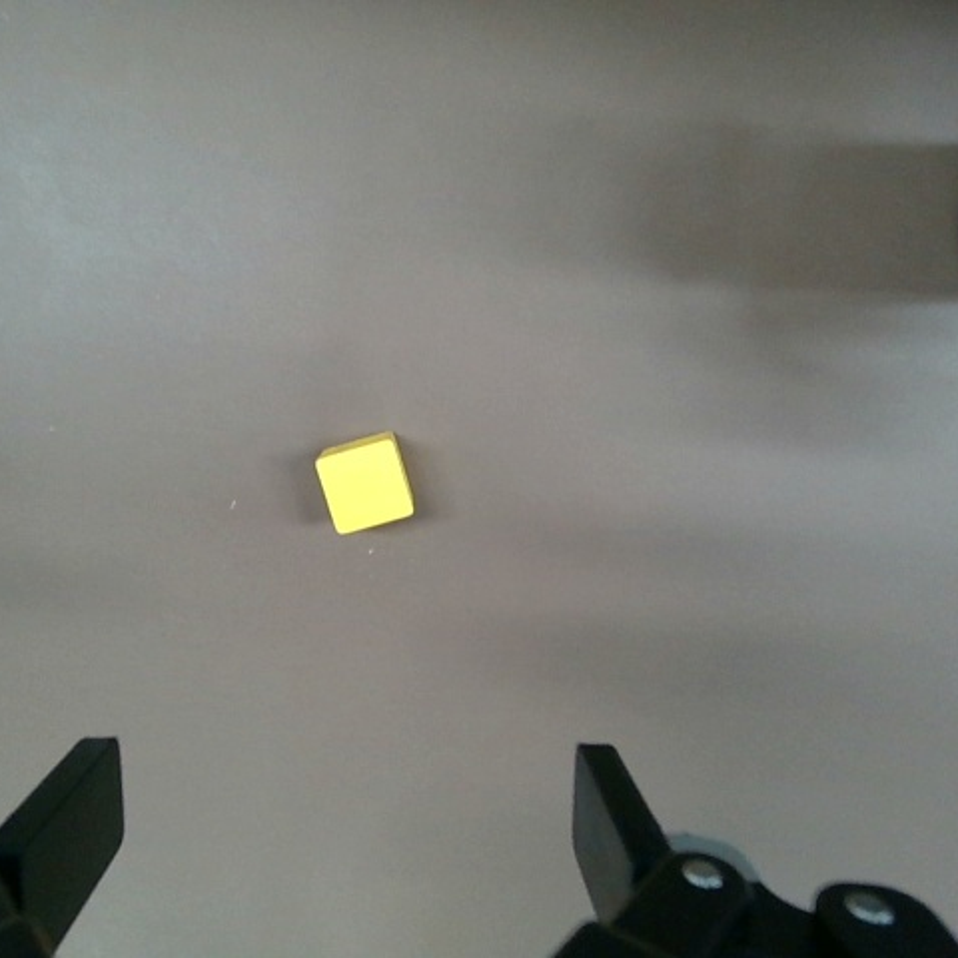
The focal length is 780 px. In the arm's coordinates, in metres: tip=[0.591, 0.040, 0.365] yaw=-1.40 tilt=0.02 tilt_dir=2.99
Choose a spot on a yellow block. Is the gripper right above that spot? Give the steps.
Yellow block: pixel (364, 474)
Spot straight below the gripper: (387, 508)
Error right in the image ~ -0.014 m
Error up in the image ~ 0.022 m
Image right, in the arm's axes = (cos(yaw), sin(yaw)) = (cos(-1.40), sin(-1.40)) = (0.170, -0.985)
Image up, in the arm's axes = (-sin(yaw), cos(yaw)) = (0.985, 0.170)
Move = error right * image right + error up * image up = -0.014 * (0.170, -0.985) + 0.022 * (0.985, 0.170) = (0.019, 0.018) m
Goal = tip + move = (0.591, 0.040) + (0.019, 0.018) = (0.610, 0.058) m
Length of the move = sqrt(0.019**2 + 0.018**2) = 0.026 m
Lined up (within 0.02 m)? 0.026 >= 0.02, so no
